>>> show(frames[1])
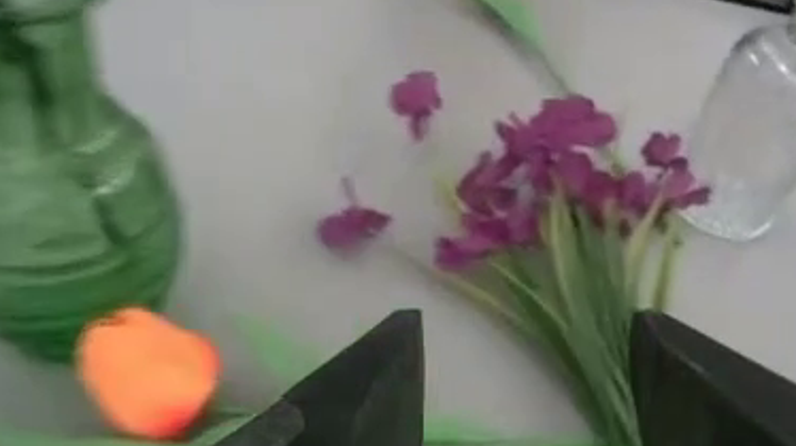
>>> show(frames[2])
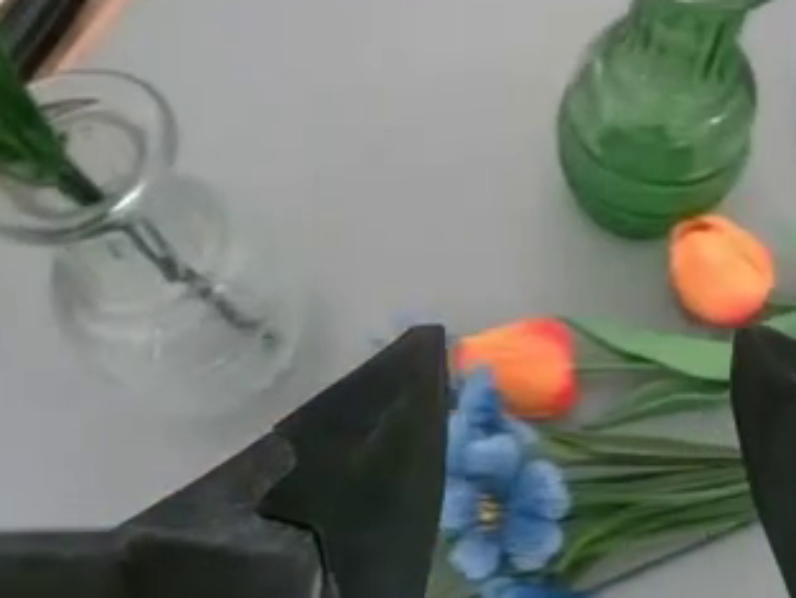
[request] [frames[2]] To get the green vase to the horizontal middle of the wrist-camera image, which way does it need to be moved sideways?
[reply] Left
